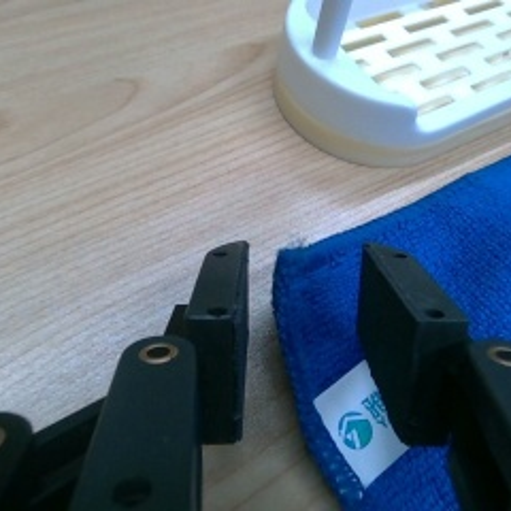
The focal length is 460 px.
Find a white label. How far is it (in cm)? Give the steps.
Location: (348, 405)
Edges: (339, 381), (382, 468)
Apparent size = sqrt((382 - 339)**2 + (468 - 381)**2) = 97 px
Actual size ~ 2.1 cm
Depth = focal length * actual size / apparent size = 460 * 2.1 / 97 = 10.0 cm
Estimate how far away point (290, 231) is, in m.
0.132
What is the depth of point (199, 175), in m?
0.138
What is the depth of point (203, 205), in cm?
13.3
